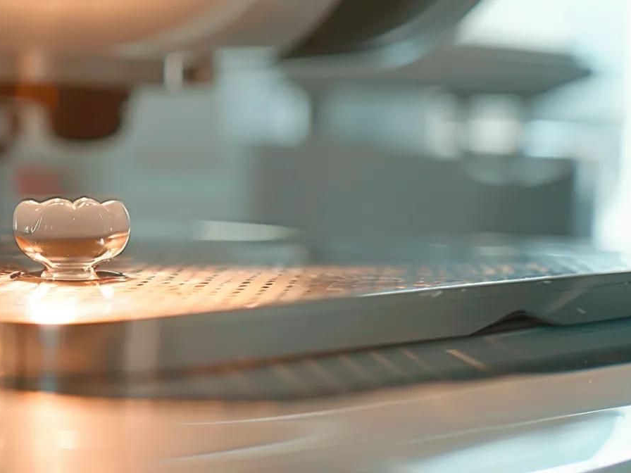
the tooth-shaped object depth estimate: 170 mm
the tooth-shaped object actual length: 12 mm
